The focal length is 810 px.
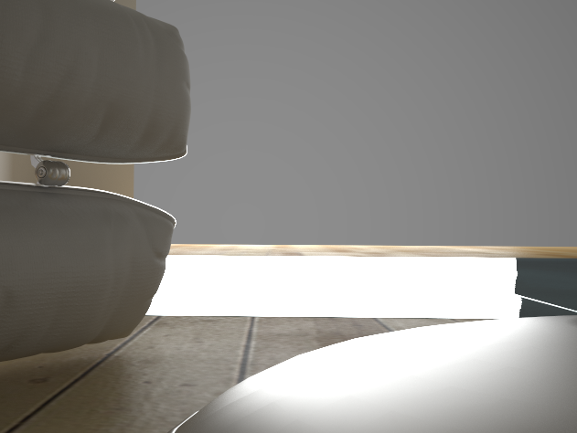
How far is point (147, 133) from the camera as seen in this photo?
66 cm

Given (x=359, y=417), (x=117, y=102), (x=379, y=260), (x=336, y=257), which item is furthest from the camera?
(x=336, y=257)

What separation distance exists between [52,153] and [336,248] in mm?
4567

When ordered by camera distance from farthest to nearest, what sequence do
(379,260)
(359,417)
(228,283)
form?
(379,260), (228,283), (359,417)

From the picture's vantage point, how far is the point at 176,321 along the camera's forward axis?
0.99 m

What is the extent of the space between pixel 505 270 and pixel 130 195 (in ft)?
13.7

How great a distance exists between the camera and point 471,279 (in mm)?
1919

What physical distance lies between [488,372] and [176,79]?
16.5 inches

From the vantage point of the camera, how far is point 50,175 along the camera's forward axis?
616 mm

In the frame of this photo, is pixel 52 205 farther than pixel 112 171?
No

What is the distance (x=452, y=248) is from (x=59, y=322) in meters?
4.98

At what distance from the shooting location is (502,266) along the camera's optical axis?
104 inches

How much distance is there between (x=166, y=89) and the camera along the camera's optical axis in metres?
0.66

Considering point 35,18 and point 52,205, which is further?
point 52,205

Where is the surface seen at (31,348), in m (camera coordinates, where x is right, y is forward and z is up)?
(-0.19, 0.58, -0.10)

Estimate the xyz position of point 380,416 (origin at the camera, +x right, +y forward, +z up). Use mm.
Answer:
(34, 306, -74)

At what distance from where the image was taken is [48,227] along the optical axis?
0.58m

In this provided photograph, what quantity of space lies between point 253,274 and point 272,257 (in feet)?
4.28

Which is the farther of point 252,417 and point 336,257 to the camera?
point 336,257

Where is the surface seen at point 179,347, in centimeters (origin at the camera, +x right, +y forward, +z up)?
(-10, 77, -12)

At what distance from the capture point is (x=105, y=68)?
22.6 inches

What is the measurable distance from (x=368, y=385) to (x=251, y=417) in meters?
0.05

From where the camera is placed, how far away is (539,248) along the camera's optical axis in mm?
5310
